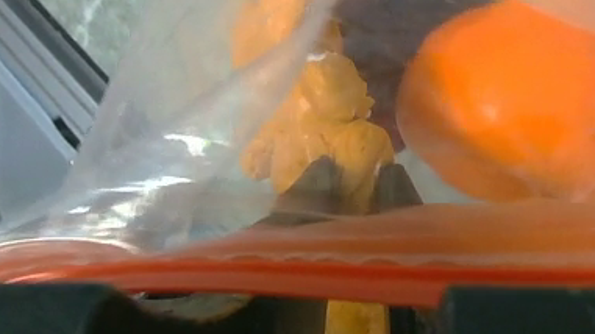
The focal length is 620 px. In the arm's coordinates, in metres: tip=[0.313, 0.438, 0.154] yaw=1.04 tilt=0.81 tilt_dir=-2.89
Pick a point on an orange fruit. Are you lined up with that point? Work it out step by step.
Orange fruit: pixel (520, 106)
Spot straight below the gripper: (425, 136)
Gap right in the image: about 0.023 m
Gap up in the image: about 0.011 m
Image right, in the arm's axes = (cos(yaw), sin(yaw)) = (cos(1.04), sin(1.04)) = (0.506, 0.862)
Image up, in the arm's axes = (-sin(yaw), cos(yaw)) = (-0.862, 0.506)
Move = gap right * image right + gap up * image up = 0.023 * (0.506, 0.862) + 0.011 * (-0.862, 0.506) = (0.002, 0.025) m
New position = tip + move = (0.313, 0.438) + (0.002, 0.025) = (0.315, 0.463) m
Distance to move = sqrt(0.002^2 + 0.025^2) = 0.025 m
Lined up (within 0.02 m)? 0.025 >= 0.02, so no
